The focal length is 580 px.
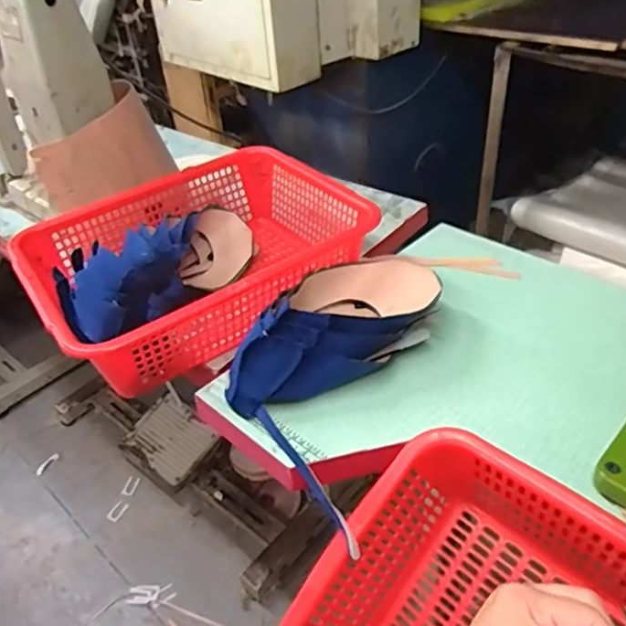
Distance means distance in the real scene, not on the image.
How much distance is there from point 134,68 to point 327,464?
229.5cm

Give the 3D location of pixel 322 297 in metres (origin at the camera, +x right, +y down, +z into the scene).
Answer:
(0.011, -0.019, 0.721)

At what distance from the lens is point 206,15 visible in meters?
1.334

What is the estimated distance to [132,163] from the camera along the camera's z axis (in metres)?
0.872

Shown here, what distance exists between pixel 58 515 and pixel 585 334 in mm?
1231

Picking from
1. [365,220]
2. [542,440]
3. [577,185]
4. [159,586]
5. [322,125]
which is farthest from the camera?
[577,185]

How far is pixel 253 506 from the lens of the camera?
4.290 feet

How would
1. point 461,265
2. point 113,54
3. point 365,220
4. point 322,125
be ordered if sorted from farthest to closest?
point 113,54 → point 322,125 → point 461,265 → point 365,220

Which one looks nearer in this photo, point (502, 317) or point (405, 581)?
point (405, 581)

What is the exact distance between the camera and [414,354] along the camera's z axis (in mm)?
700

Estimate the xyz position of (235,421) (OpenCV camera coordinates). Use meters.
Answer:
(-0.084, 0.118, 0.636)

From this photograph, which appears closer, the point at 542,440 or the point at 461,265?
the point at 542,440

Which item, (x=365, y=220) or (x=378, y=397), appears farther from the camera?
(x=365, y=220)

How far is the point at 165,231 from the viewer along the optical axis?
0.806 m

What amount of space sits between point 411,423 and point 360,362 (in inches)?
3.44

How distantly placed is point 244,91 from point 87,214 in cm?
104.5

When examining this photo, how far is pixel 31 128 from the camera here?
2.831ft

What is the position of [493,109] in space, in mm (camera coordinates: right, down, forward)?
(420, -476, 1346)

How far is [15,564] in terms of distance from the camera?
4.254 feet

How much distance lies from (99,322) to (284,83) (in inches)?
33.75

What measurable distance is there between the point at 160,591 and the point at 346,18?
51.70 inches

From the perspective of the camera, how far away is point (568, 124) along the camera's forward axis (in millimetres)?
1943

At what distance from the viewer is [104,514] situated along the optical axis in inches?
54.32
